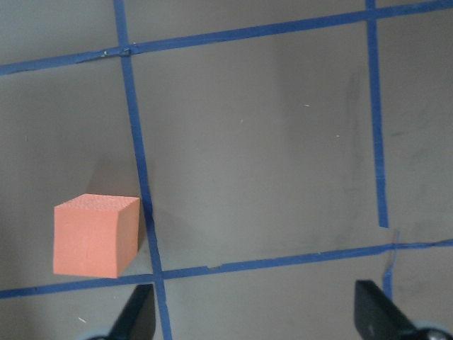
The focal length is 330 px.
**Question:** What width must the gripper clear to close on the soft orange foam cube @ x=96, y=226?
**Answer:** 79 millimeters

